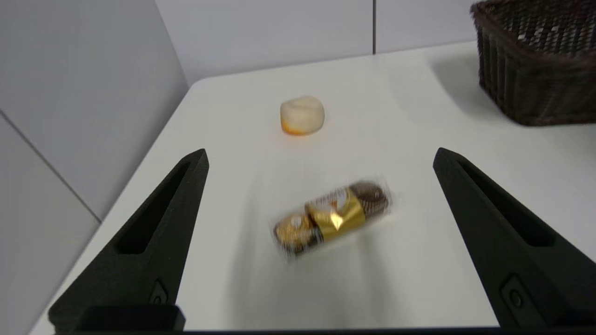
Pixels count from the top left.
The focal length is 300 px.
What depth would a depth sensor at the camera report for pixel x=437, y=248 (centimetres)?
26.0 cm
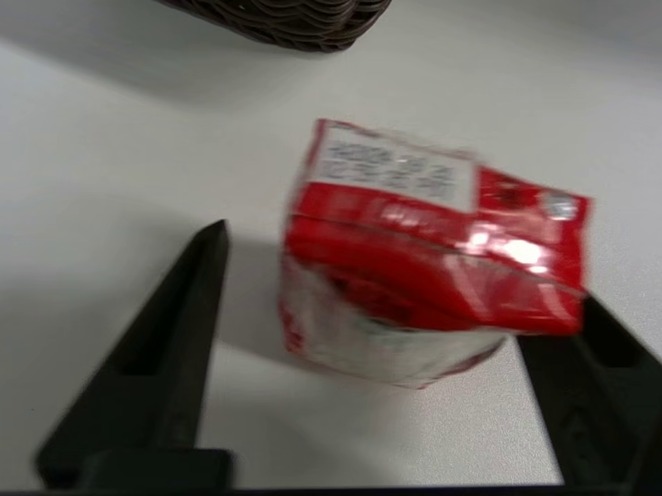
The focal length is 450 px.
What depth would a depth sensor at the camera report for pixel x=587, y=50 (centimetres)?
19.8 cm
